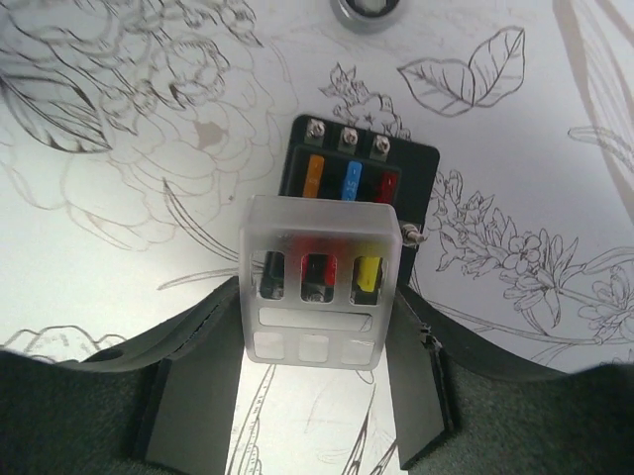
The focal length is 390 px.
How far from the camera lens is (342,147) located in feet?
0.561

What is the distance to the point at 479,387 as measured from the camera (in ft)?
0.208

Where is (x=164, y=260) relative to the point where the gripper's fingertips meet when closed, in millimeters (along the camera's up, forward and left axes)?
(9, 24, 64)

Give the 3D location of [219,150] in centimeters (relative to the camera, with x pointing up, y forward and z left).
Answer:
(3.9, 17.0, 4.4)

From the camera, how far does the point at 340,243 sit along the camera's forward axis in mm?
115

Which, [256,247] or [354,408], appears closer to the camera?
[256,247]

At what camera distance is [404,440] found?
0.110 m

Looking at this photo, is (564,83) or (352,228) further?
(564,83)

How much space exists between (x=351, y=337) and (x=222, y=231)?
7.9cm

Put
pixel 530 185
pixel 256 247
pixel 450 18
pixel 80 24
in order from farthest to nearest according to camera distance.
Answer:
pixel 530 185
pixel 450 18
pixel 80 24
pixel 256 247

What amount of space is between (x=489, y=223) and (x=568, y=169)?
5.2 cm

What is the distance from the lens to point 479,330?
0.683 ft

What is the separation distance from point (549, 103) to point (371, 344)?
0.510 feet

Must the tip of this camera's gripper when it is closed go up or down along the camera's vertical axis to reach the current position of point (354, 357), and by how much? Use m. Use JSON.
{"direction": "down", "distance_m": 0.024}

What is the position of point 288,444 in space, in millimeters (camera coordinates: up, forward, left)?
(-105, 199, 16)

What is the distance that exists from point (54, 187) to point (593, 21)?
0.263 metres

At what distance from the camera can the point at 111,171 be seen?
16.3cm

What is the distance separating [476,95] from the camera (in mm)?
187

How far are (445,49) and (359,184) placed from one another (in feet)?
0.266

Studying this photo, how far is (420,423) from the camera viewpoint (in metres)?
0.095

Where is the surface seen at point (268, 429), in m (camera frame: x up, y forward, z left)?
(-0.096, 0.195, 0.026)

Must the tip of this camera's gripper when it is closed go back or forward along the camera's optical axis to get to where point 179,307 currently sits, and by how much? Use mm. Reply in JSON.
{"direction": "forward", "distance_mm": 29}

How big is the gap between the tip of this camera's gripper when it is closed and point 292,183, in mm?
43

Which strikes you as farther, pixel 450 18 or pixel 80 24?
pixel 450 18

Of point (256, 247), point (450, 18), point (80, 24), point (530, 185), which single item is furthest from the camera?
point (530, 185)

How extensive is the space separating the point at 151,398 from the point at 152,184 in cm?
13.0

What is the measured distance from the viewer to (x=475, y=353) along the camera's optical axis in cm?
7.9
